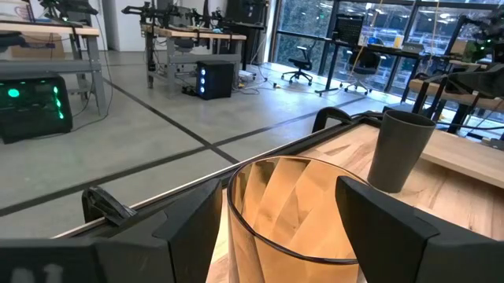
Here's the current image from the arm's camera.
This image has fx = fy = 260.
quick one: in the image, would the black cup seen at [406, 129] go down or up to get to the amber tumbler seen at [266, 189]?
down

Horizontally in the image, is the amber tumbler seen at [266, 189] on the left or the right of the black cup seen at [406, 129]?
left

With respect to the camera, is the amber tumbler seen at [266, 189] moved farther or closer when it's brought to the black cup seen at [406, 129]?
farther

